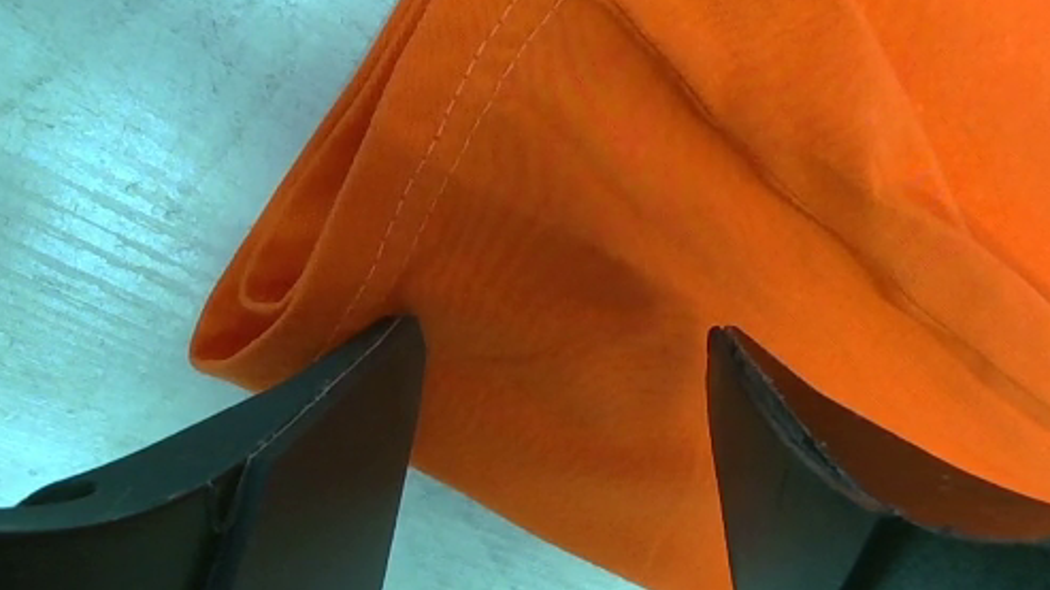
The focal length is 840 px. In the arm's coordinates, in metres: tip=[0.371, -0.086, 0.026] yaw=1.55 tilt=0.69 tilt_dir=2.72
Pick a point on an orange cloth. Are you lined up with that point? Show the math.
Orange cloth: at (850, 43)
Spot straight below the gripper: (547, 326)
Error right in the picture ~ 0.052 m
Error up in the picture ~ 0.052 m
Picture right, in the arm's axes = (cos(yaw), sin(yaw)) = (cos(1.55), sin(1.55)) = (0.021, 1.000)
Picture up, in the arm's axes = (-sin(yaw), cos(yaw)) = (-1.000, 0.021)
Move = error right * picture right + error up * picture up = 0.052 * (0.021, 1.000) + 0.052 * (-1.000, 0.021) = (-0.051, 0.053) m
New position = tip + move = (0.371, -0.086) + (-0.051, 0.053) = (0.320, -0.033) m
Distance to move = sqrt((-0.051)**2 + 0.053**2) = 0.074 m
Lined up (within 0.02 m)? 0.074 >= 0.02, so no
